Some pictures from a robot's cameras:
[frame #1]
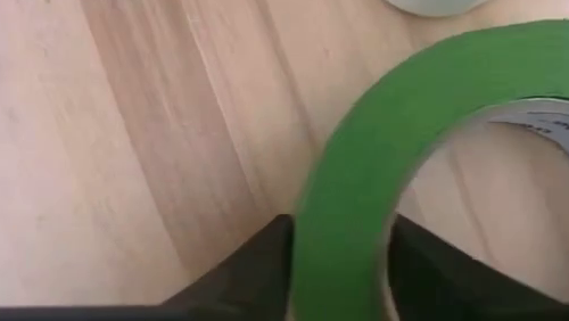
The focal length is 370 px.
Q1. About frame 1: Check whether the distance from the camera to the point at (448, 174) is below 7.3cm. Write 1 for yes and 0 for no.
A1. 0

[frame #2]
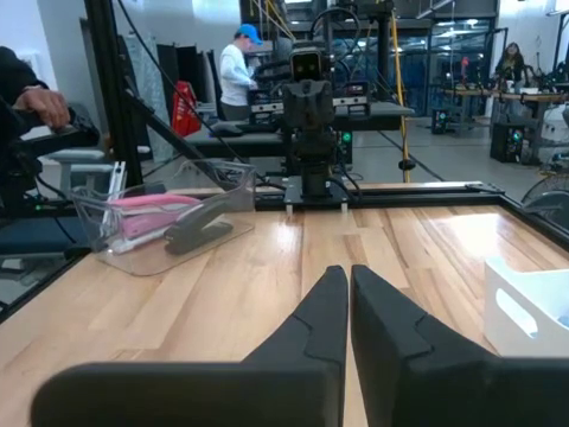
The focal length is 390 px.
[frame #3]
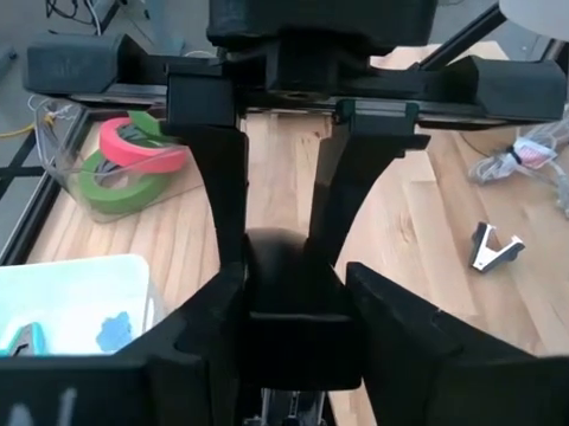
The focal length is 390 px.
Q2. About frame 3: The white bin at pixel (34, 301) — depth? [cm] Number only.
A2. 39.4

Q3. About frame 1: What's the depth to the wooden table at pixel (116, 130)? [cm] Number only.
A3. 11.3

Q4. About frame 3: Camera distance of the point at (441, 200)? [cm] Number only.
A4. 49.9

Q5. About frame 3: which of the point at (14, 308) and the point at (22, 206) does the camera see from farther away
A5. point at (22, 206)

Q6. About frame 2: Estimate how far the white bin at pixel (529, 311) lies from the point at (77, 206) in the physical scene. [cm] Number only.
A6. 56.9

